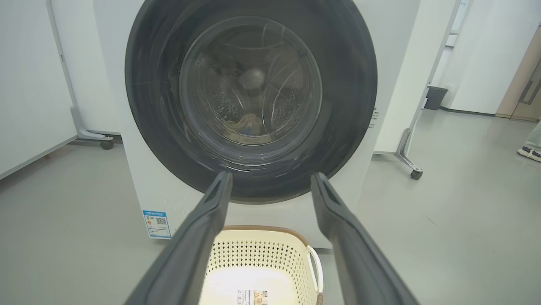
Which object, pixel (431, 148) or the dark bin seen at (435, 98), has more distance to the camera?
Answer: The dark bin seen at (435, 98)
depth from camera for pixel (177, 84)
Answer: 43.0 centimeters
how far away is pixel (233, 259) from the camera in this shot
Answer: 57.3 centimeters
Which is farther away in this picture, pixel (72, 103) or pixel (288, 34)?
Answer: Pixel (72, 103)
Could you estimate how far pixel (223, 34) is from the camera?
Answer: 39.6 centimeters
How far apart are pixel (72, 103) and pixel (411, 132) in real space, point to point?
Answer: 196.2 centimeters
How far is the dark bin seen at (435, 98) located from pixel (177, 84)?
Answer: 380.5 centimeters
